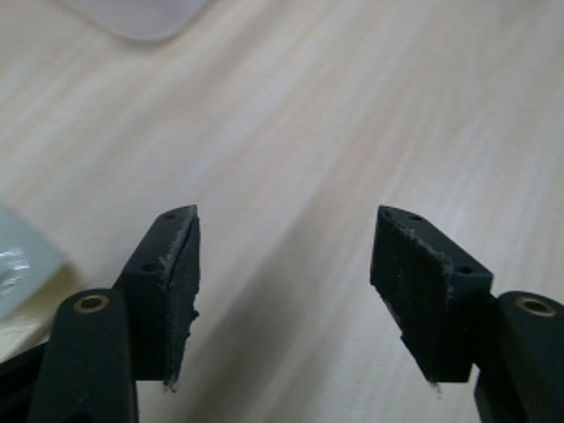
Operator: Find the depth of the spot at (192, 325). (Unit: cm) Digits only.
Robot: 12.6
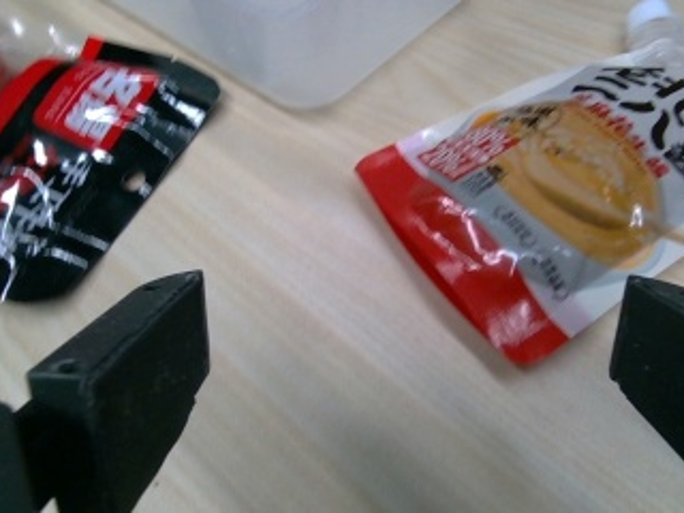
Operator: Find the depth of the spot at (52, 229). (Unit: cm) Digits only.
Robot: 16.7
